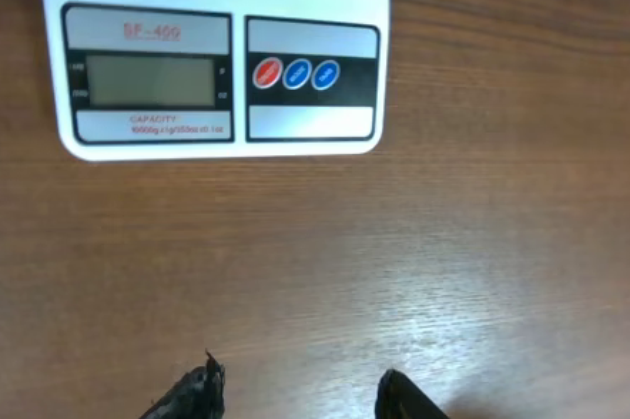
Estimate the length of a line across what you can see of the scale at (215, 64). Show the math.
True size: about 15.2 cm
Edges: (52, 66), (386, 66)
Size in the image = 386 - 52 = 334 px
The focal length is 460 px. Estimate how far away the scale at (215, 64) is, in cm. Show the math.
Distance = focal length * true size / size in the image = 460 * 15.2 / 334 = 20.9 cm
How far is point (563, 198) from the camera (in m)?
0.314
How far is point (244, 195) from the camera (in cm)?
23.8
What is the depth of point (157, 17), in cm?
19.3
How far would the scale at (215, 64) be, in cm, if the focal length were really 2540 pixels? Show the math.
Distance = focal length * true size / size in the image = 2540 * 15.2 / 334 = 115.6 cm
